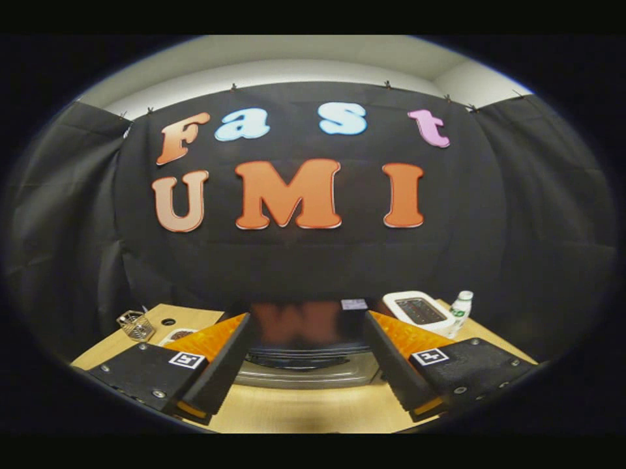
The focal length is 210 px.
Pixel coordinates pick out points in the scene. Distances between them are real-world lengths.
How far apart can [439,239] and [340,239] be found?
0.40 m

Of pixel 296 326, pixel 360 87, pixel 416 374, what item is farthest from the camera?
pixel 360 87

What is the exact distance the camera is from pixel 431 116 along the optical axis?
66.4 centimetres

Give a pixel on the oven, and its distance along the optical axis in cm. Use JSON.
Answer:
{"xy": [306, 352], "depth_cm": 27.9}

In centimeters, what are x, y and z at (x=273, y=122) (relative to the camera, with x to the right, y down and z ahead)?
(-14.1, -47.5, 67.2)

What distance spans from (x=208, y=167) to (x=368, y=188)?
0.59m

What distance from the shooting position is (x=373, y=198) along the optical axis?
71.7 cm

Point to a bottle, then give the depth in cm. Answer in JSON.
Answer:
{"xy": [459, 312], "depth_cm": 42.8}

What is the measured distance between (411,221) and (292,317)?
57.5 centimetres

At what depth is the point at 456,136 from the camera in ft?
2.22

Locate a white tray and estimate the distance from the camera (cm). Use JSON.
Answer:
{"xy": [418, 311], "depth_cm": 45.1}

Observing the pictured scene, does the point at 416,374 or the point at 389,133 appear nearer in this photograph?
the point at 416,374

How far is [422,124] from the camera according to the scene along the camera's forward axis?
2.201 ft

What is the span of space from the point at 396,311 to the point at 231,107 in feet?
3.18

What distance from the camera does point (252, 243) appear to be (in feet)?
2.46

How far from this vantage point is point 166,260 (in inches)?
30.27

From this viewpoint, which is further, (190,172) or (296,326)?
(190,172)

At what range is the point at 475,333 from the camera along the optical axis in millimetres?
494

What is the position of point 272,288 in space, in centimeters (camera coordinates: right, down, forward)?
(-15.4, 23.2, 77.2)

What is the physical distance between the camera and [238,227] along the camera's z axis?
2.426 ft

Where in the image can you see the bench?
(302,410)
